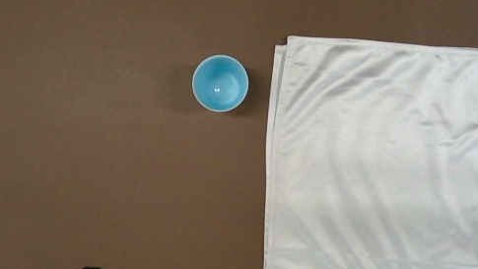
### Is the width of the blue cup greater than 21cm?
no

### If the blue cup were picked up and set down at the white cloth @ (410, 152), which way would it have moved across the image: left or right?
right

### The white cloth @ (410, 152) stays where it is. Does the blue cup need to move up or down in the image to get there?
down

